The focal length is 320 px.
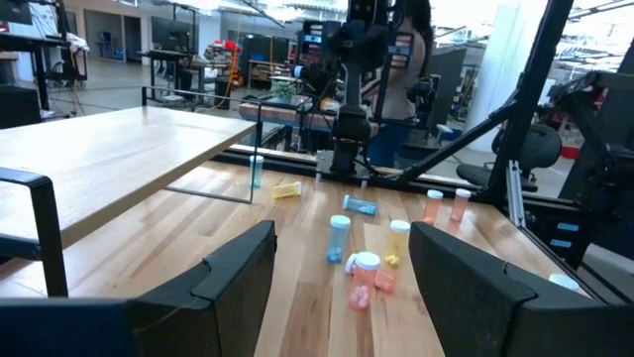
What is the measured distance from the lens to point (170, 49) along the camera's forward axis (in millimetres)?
4056

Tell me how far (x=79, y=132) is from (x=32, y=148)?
66 mm

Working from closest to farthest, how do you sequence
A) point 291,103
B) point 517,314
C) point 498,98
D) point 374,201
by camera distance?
point 517,314
point 374,201
point 291,103
point 498,98

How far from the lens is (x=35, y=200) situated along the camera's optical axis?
15.3 centimetres

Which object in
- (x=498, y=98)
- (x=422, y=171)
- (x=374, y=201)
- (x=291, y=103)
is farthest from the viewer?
(x=498, y=98)

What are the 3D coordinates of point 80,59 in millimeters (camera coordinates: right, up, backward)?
(-3248, 1652, -4323)

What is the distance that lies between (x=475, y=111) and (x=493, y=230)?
386.0 centimetres

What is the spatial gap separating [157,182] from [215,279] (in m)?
0.219

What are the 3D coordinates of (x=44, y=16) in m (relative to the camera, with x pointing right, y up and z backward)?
(-3.114, 1.866, -3.601)

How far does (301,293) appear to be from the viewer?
0.369 metres

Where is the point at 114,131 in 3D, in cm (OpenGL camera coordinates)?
(-23.3, 5.7, -36.2)

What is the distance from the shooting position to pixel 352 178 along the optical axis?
737 mm

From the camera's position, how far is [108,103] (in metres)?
4.057

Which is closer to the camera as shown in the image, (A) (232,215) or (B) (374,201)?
(A) (232,215)

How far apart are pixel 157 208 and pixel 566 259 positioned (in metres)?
0.886

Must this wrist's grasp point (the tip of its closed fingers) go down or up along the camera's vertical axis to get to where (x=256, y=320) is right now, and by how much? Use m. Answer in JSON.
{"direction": "down", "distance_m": 0.017}

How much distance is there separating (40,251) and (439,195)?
55.7 centimetres

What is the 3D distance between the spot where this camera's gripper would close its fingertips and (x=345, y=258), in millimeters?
353

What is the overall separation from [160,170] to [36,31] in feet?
15.539

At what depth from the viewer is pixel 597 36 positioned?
370.1 centimetres

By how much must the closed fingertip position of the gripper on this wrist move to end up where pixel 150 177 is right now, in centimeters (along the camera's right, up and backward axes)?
(-14.4, 2.3, -14.3)

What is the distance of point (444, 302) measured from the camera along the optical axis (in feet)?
0.276

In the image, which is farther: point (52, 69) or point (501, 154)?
point (52, 69)

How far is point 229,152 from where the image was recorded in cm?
80.3

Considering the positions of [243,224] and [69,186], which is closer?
[69,186]

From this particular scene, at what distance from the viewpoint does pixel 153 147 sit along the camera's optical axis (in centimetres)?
32.6

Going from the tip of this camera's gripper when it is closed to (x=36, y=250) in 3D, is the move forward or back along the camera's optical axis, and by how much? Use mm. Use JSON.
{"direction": "forward", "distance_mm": 54}
